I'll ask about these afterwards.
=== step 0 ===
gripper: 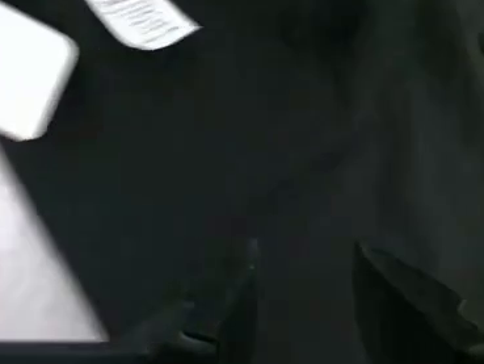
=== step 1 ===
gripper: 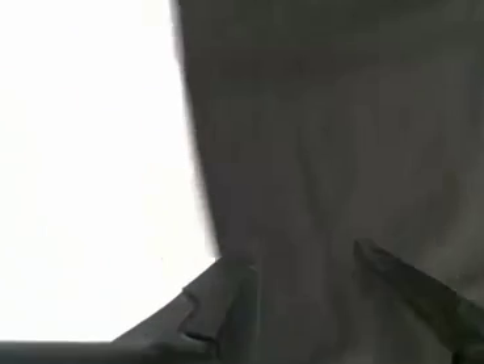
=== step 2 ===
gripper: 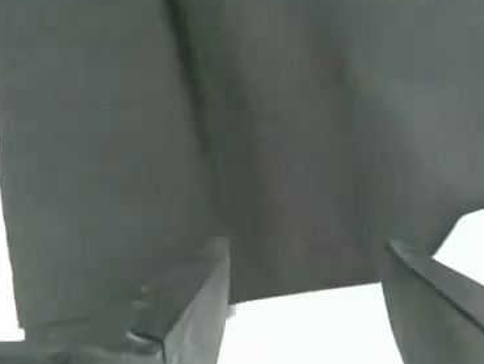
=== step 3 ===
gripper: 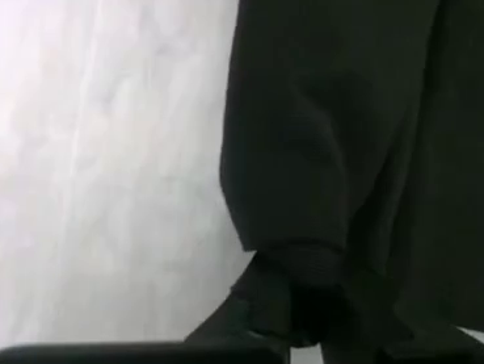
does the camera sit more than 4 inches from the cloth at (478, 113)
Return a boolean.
true

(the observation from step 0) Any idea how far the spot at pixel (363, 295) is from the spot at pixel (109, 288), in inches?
~3.6 inches

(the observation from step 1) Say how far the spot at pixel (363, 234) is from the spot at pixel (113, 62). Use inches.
4.7 inches or so.

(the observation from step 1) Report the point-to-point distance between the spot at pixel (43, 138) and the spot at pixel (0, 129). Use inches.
Estimated: 0.4 inches.

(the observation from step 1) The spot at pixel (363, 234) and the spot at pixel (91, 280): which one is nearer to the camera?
The spot at pixel (91, 280) is closest.

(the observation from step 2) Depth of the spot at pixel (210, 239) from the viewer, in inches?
Roughly 5.7 inches from the viewpoint.

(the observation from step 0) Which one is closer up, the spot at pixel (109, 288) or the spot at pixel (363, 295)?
That would be the spot at pixel (363, 295).

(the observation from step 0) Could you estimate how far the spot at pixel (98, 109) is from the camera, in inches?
Roughly 6.2 inches.

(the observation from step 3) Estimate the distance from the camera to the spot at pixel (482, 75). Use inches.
Roughly 5.4 inches from the viewpoint.

